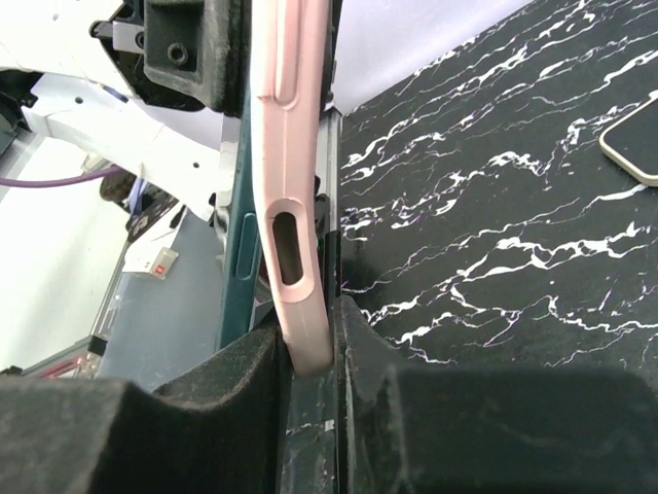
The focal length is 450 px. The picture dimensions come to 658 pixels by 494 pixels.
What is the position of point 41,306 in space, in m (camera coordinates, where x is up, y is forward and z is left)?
(-0.251, 1.893, 1.219)

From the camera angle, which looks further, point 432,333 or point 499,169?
point 499,169

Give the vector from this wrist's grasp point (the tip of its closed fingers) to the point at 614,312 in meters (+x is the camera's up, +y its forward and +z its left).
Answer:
(-0.028, 0.165, -0.211)

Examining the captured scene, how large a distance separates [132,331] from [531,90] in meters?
0.69

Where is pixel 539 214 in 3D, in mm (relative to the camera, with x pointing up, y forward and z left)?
(29, 395, -188)

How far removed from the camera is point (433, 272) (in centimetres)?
43.3

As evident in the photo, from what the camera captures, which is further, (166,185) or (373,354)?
(166,185)

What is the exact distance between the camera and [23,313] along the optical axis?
6.060 feet

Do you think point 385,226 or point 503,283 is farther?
point 385,226

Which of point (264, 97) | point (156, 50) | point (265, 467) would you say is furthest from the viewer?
point (156, 50)

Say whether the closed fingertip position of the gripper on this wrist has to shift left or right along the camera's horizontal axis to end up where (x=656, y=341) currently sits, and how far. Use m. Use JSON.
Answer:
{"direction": "right", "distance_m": 0.223}

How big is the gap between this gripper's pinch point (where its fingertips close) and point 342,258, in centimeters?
37.7

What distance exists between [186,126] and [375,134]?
32.5 centimetres

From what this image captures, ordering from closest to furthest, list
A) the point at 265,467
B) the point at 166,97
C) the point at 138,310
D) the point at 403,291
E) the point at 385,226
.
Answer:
the point at 265,467
the point at 166,97
the point at 403,291
the point at 385,226
the point at 138,310

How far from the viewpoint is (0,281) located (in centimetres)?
183.6

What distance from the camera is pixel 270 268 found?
0.10 metres

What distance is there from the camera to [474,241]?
1.389 ft

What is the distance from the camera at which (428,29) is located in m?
0.63

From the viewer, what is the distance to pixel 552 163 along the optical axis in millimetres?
416

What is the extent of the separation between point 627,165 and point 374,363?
1.208ft

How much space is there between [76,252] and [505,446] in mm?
2309

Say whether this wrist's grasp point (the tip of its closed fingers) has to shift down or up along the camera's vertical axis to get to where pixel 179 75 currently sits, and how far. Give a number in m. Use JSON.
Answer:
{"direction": "up", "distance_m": 0.073}

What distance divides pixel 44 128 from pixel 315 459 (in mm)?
395

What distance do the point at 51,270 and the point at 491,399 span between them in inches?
89.81

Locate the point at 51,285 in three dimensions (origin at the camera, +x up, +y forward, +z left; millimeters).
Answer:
(-168, 1938, 1202)

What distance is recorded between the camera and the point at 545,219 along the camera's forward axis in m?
0.39

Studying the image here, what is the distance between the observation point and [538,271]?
1.204 ft
